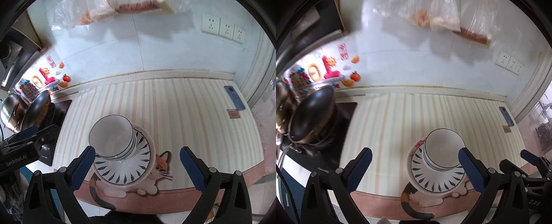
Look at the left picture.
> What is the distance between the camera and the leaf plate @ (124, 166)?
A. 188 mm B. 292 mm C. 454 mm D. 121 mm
B
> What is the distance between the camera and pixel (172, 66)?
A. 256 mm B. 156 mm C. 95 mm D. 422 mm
D
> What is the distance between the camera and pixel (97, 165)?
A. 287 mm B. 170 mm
A
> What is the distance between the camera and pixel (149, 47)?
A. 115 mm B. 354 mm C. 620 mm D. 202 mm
B
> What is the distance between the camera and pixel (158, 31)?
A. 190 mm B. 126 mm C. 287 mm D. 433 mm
C
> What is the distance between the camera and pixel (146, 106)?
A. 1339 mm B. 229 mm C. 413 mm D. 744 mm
C
